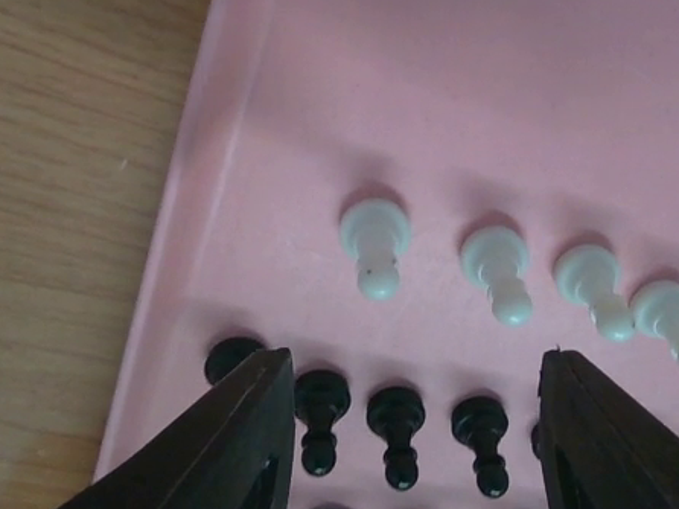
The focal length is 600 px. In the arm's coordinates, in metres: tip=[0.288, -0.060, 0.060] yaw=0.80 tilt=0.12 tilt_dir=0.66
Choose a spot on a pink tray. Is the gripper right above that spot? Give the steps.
Pink tray: pixel (618, 23)
Spot straight below the gripper: (402, 288)
Gap right in the image ≈ 0.047 m
Gap up in the image ≈ 0.047 m
Image right, in the arm's axes = (cos(yaw), sin(yaw)) = (cos(0.80), sin(0.80)) = (0.697, 0.717)
Image up, in the arm's axes = (-sin(yaw), cos(yaw)) = (-0.717, 0.697)
Move = gap right × image right + gap up × image up = 0.047 × (0.697, 0.717) + 0.047 × (-0.717, 0.697) = (-0.001, 0.066) m
New position = tip + move = (0.288, -0.060) + (-0.001, 0.066) = (0.287, 0.006) m
Distance to move = √((-0.001)² + 0.066²) = 0.066 m
Lined up (within 0.02 m)? 0.066 ≥ 0.02, so no
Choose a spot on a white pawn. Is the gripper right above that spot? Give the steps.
White pawn: pixel (661, 305)
Spot straight below the gripper: (402, 288)
Gap right in the image ≈ 0.066 m
Gap up in the image ≈ -0.022 m
Image right, in the arm's axes = (cos(yaw), sin(yaw)) = (cos(0.80), sin(0.80)) = (0.697, 0.717)
Image up, in the arm's axes = (-sin(yaw), cos(yaw)) = (-0.717, 0.697)
Move = gap right × image right + gap up × image up = 0.066 × (0.697, 0.717) + (-0.022) × (-0.717, 0.697) = (0.062, 0.032) m
New position = tip + move = (0.288, -0.060) + (0.062, 0.032) = (0.350, -0.028) m
Distance to move = √(0.062² + 0.032²) = 0.070 m
Lined up (within 0.02 m)? 0.070 ≥ 0.02, so no
